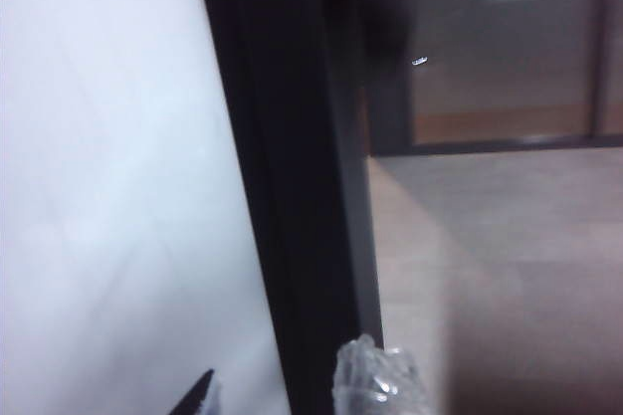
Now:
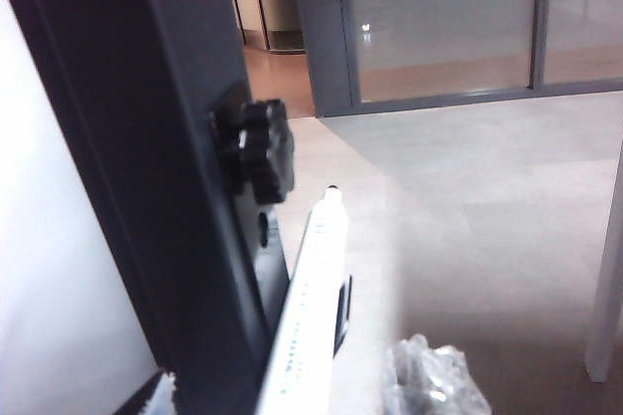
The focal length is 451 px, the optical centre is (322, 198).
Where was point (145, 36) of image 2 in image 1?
moved
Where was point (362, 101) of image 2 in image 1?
[416, 142]
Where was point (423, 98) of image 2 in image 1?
[478, 142]
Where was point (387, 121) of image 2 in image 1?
[440, 165]
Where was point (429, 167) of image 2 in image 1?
[482, 218]
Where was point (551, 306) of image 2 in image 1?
[602, 379]
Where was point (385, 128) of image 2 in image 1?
[438, 173]
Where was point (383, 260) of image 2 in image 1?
[433, 315]
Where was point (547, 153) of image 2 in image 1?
[605, 211]
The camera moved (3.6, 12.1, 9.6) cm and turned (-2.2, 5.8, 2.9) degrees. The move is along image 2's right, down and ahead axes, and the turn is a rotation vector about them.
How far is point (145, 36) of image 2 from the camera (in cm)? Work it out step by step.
Same point in image 1: it moved, so can't triangulate
Estimated depth ≈ 7.4 cm
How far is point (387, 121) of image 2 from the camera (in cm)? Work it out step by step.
Same point in image 1: (440, 165)
Lens distortion: small
Without the rotation = (440, 165) rotated by (2.2, -5.8, -2.9) degrees = (390, 144)
Shift in y = 144 - 121 = 23 px
Pixels from centre = 144 - 198 = -54 px
Depth = (focal length · move down - pixels from centre · move ahead) / shift = (451 · 12.1 - (-54) · 9.6) / 23 = (5457.1 - (-518.4)) / 23 = 5975.5 / 23 = 259.8 cm
